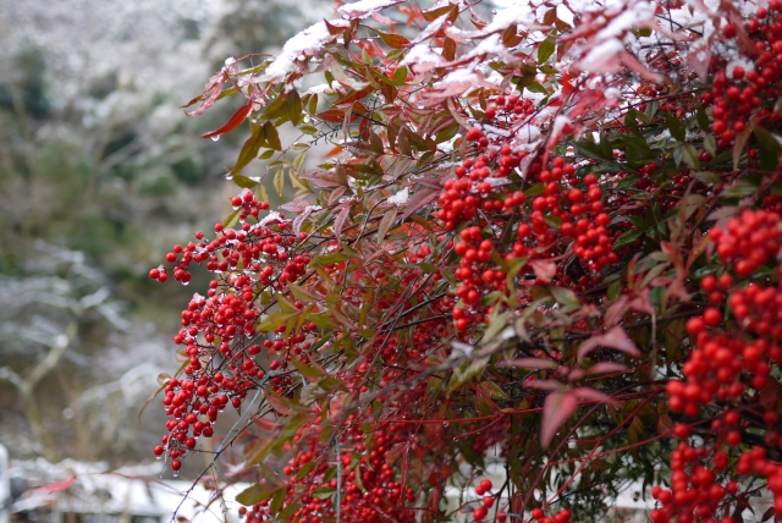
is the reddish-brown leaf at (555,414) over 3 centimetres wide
no
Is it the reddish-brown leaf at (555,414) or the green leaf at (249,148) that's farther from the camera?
the green leaf
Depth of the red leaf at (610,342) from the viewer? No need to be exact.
61 centimetres
